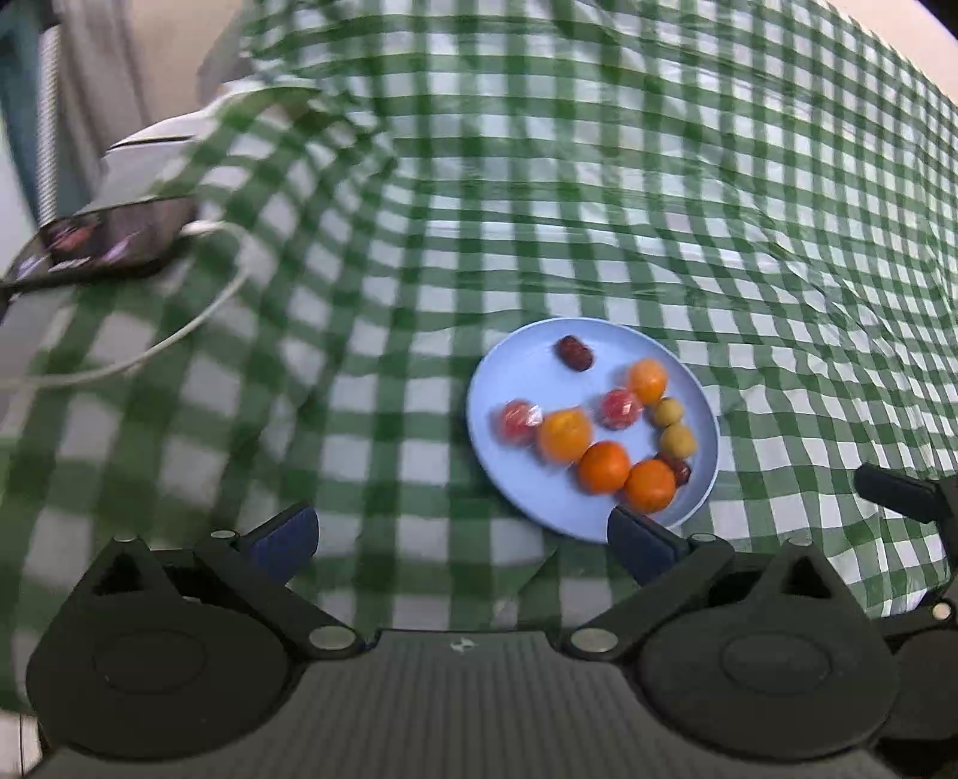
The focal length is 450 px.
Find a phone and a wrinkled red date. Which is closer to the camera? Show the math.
Phone: at (135, 239), depth ~ 20.5 cm
Wrinkled red date: at (573, 353), depth ~ 36.0 cm
Compare the depths: 20.5 < 36.0
Closer: phone
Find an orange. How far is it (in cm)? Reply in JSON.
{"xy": [650, 485], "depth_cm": 28.3}
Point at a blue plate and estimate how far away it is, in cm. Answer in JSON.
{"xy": [524, 366], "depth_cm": 36.2}
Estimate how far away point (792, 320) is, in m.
0.433
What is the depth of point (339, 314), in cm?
36.0
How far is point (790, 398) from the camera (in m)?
0.360
